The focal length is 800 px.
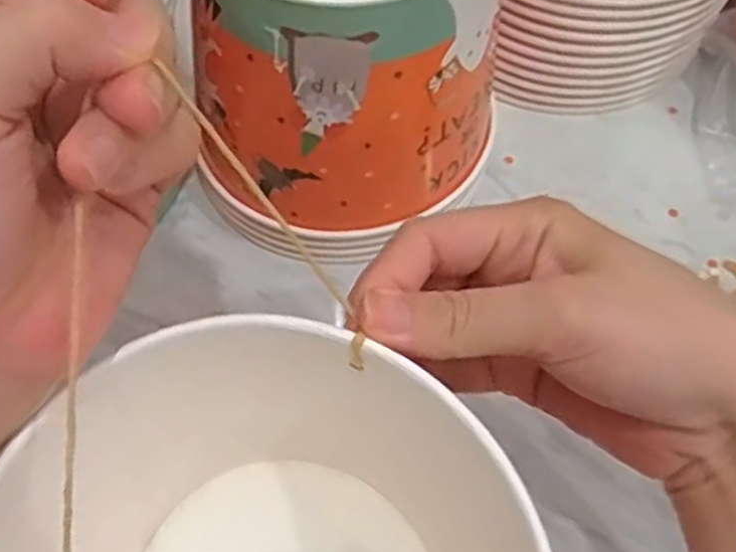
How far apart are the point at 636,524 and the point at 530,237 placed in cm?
16.4

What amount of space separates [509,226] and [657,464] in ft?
0.28

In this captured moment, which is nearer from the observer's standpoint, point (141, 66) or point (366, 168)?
point (141, 66)

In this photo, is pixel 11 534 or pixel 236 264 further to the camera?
pixel 236 264

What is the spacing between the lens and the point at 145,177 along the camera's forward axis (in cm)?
21.0

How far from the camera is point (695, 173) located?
46.0 centimetres

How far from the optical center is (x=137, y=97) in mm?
184

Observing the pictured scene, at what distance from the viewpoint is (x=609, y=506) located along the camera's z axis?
1.208 ft

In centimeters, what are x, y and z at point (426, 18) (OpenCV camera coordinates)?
(2.1, -9.8, 30.8)

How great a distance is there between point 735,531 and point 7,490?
0.21 m

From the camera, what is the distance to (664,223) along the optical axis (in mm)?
443

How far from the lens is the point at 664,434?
257 mm

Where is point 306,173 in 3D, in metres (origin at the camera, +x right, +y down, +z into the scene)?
(-0.029, -0.047, 0.368)

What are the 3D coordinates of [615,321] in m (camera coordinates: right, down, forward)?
(0.067, 0.012, 0.233)

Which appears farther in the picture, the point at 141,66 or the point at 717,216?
the point at 717,216

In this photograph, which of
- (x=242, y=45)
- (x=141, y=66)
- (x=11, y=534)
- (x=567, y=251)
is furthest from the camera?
(x=242, y=45)

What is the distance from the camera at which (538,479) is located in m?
0.38

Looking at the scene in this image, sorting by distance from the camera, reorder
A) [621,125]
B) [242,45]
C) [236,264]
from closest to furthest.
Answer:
1. [242,45]
2. [236,264]
3. [621,125]

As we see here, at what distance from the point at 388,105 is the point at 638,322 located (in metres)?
0.15

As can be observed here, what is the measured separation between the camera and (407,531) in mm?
343

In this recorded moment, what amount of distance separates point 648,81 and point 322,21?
9.66 inches

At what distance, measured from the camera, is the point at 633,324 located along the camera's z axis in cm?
23.3

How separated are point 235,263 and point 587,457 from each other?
0.626 feet
